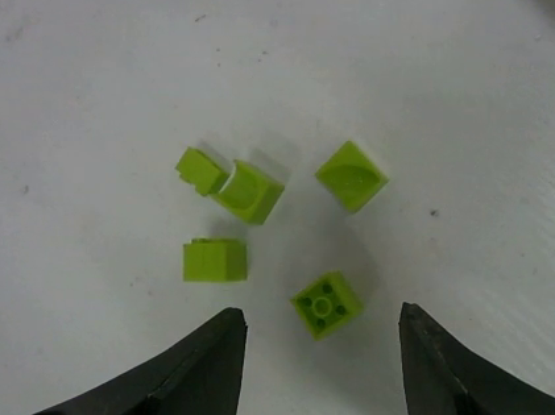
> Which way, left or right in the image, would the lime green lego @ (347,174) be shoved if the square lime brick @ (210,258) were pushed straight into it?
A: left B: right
B
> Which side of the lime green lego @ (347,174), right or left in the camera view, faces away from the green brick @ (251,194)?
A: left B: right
B
